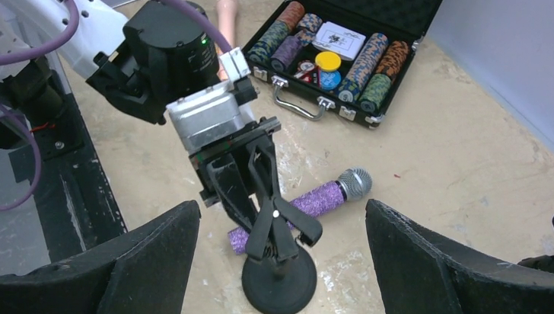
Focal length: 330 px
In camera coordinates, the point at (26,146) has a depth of 23 in.
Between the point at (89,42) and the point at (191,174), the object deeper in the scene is the point at (191,174).
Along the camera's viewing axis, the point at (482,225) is 20 in out.
